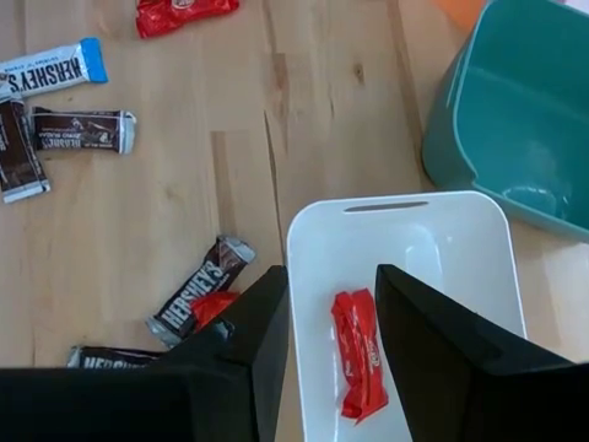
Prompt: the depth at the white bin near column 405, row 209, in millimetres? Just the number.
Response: 263

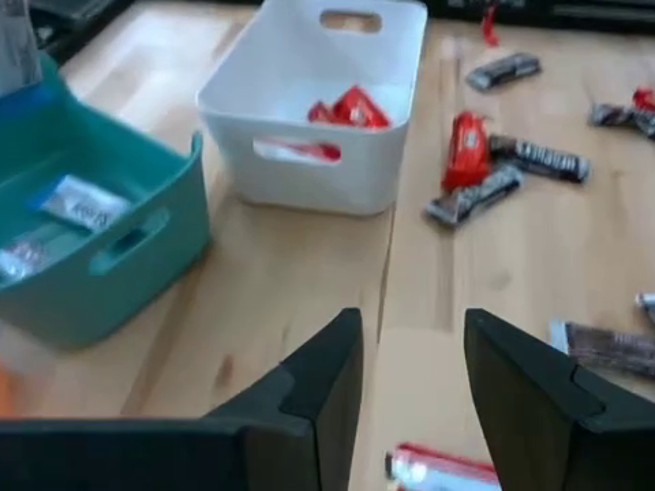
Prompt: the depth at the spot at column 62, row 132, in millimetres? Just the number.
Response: 366

